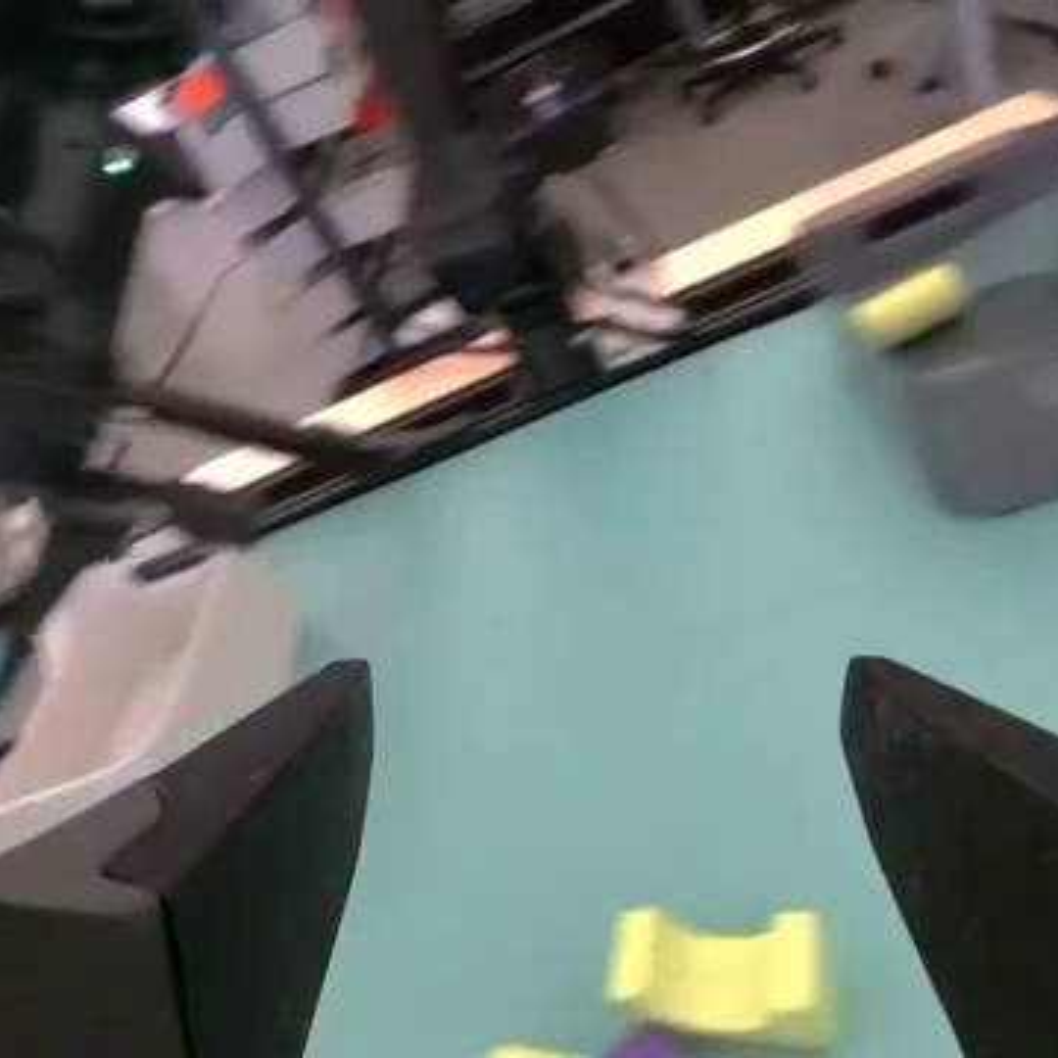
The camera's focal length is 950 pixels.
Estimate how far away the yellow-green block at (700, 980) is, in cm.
27.9
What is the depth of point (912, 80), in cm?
293.7
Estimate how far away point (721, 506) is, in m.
0.482
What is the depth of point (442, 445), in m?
0.643
